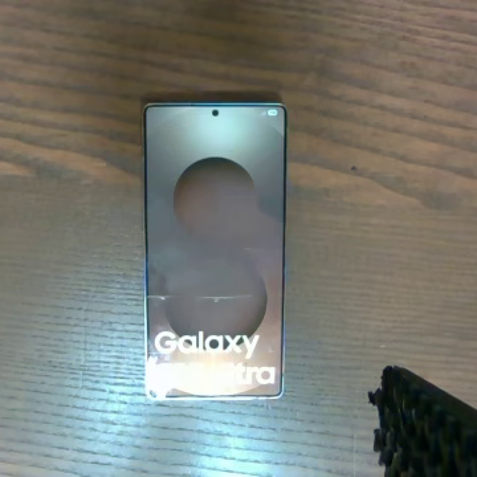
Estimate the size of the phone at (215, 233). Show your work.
Physical size ≈ 16.4 cm
Endpoints: (215, 100), (215, 398)
Apparent size = 398 − 100 = 298 px
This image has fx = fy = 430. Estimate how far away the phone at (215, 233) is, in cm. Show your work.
Depth = focal length × physical size / apparent size = 430 × 16.4 / 298 = 23.7 cm
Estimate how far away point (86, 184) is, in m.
0.238
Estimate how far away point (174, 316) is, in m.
0.238
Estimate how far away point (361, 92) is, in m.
0.241
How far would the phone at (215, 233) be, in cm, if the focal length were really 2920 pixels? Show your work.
Depth = focal length × physical size / apparent size = 2920 × 16.4 / 298 = 160.7 cm
